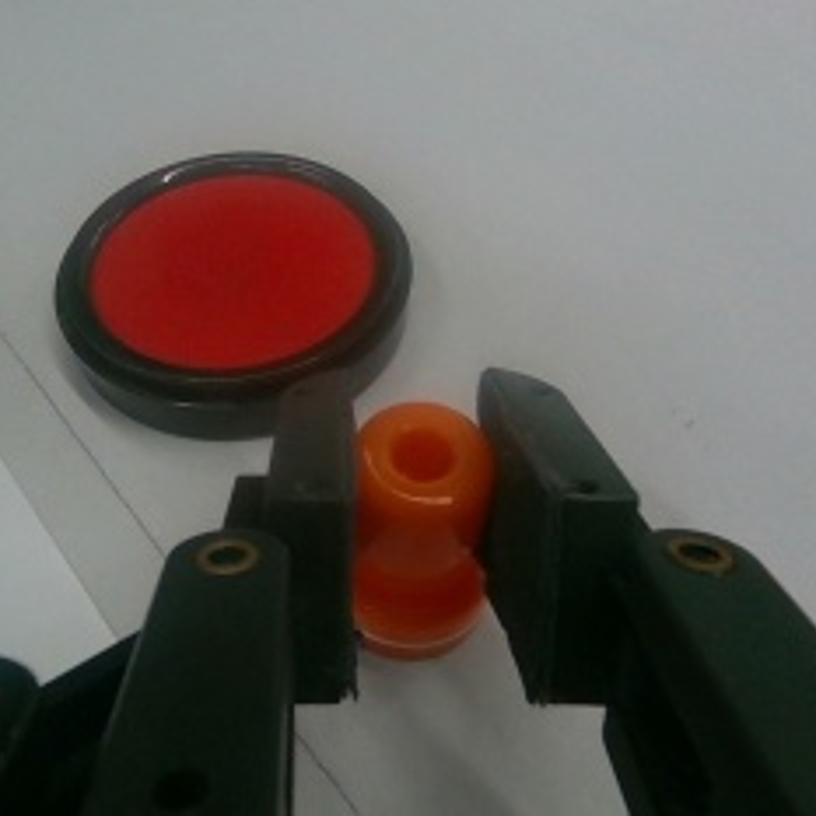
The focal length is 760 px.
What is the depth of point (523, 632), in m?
0.081
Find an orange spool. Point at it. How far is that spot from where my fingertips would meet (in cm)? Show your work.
Where the fingertips would meet: pixel (408, 453), depth ≈ 11.2 cm
Orange spool: pixel (425, 450), depth ≈ 9.4 cm
Forward = object depth − fingertip depth = 9.4 − 11.2 = -1.8 cm
Right of the fingertips ≈ 0.1 cm
Down from the fingertips ≈ -0.2 cm
Distance = √(forward² + right² + down²) = √((-1.8)² + 0.1² + (-0.2)²) = 1.8 cm
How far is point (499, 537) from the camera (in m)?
0.089
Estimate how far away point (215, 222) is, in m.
0.156
